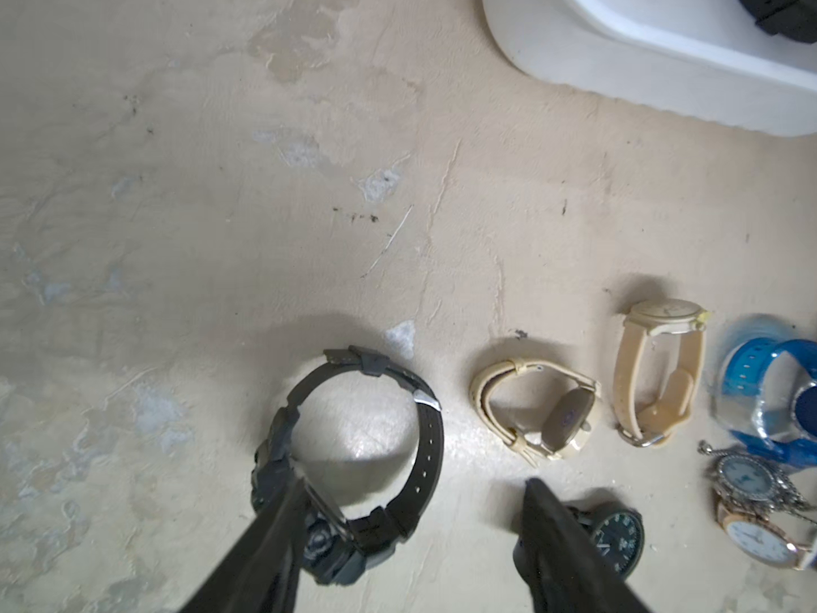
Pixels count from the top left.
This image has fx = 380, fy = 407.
If this photo were rotated a quarter turn anticlockwise, which part would the beige watch located at <662, 316> end up in, bottom or top?
Answer:
Top
If this shot were displayed mirrored, like a selfie preview, is the black watch located at <352, 545> on the left or right of the beige watch located at <662, 316>?
Answer:
Right
